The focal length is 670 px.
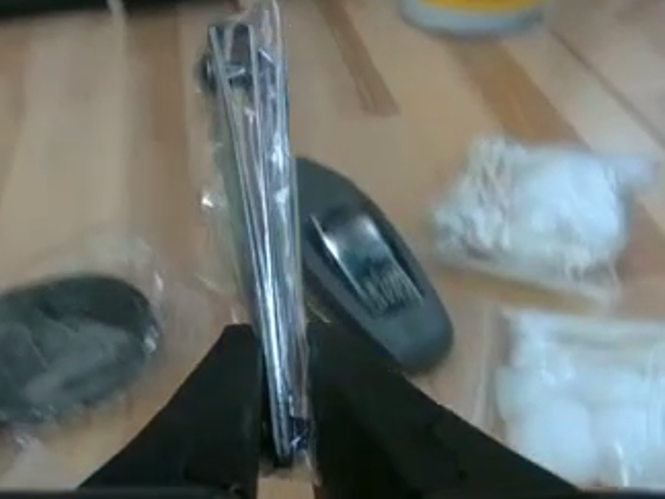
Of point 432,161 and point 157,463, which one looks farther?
point 432,161

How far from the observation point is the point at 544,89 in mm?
437

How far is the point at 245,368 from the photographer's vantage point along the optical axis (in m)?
0.086

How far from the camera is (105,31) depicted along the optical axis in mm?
509

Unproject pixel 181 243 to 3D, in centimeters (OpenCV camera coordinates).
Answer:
(-7.7, -0.3, 33.3)

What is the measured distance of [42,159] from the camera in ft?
1.265

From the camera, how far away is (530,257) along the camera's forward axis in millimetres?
304

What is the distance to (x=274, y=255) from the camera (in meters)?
0.104

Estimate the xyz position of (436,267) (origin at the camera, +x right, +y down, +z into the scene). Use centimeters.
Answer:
(4.6, 0.8, 31.9)

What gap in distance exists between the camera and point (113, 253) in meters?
0.323

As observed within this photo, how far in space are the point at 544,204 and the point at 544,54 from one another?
0.660 feet

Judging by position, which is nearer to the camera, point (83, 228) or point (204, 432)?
point (204, 432)

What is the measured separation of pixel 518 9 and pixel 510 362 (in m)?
0.301

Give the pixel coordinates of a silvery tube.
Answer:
[255, 189]

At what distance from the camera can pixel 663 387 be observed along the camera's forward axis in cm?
24.9

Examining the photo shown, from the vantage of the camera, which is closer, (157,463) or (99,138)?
(157,463)

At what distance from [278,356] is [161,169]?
0.302 metres

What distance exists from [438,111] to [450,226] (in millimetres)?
126
